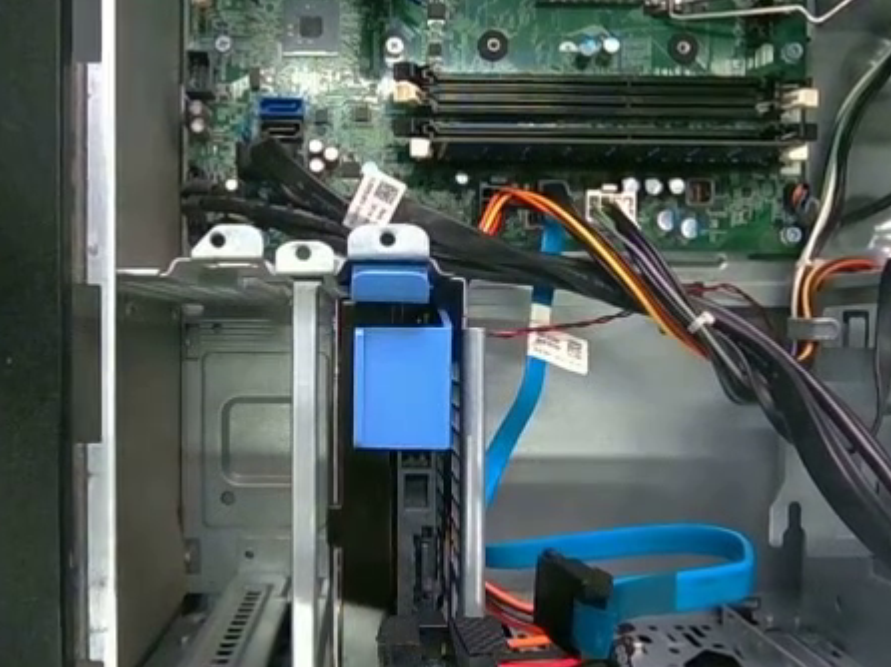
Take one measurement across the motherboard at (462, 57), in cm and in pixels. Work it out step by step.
True span ≈ 24.3 cm
Edge pixels: (186, 57), (806, 57)
Span in the image = 806 - 186 = 620 px
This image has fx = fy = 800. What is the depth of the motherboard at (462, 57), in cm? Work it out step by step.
Depth = focal length × true span / span in the image = 800 × 24.3 / 620 = 31.4 cm
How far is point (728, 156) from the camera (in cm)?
29.9
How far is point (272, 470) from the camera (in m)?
0.32
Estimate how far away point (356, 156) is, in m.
0.31
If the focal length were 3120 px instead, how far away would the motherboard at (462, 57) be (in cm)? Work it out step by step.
Depth = focal length × true span / span in the image = 3120 × 24.3 / 620 = 122.3 cm
